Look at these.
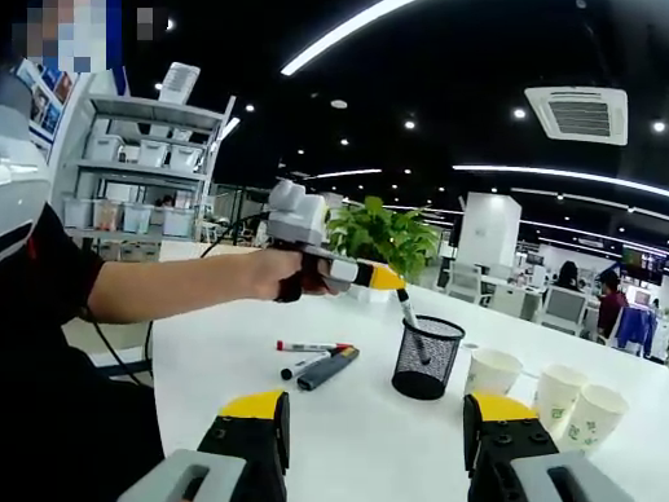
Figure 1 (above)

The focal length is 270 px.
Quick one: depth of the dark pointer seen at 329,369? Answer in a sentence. Its depth is about 35.3cm.
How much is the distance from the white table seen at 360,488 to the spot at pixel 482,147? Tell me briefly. ~436.5cm
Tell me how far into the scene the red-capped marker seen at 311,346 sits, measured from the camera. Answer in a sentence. The red-capped marker seen at 311,346 sits about 43.9cm away.
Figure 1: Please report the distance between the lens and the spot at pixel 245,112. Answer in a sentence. The spot at pixel 245,112 sits about 398.4cm away.
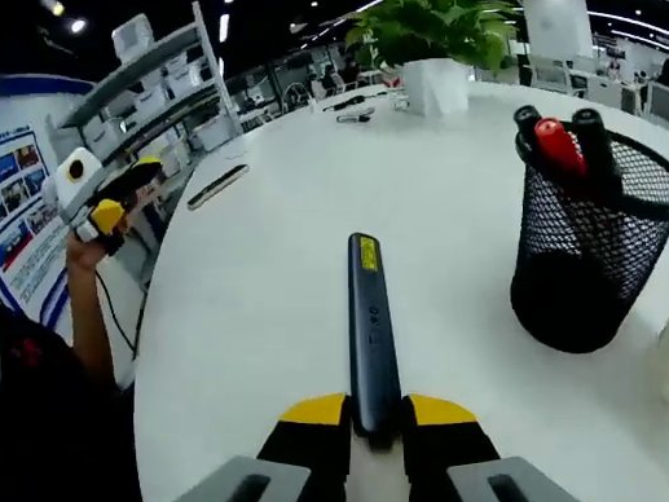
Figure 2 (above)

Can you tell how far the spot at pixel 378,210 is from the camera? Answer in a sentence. I'd say 26.9cm.
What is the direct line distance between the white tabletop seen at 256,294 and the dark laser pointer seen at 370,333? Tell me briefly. Looks like 12.9cm.
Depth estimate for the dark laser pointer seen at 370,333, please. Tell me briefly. 14.0cm or so.
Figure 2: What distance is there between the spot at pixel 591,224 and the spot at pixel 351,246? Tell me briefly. Estimated: 15.7cm.
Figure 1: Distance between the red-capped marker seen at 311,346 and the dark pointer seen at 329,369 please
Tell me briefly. Somewhere around 9.1cm.
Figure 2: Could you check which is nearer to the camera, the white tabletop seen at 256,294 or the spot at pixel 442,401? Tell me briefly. The spot at pixel 442,401, I think.
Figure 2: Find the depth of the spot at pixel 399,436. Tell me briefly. 10.7cm from the camera.
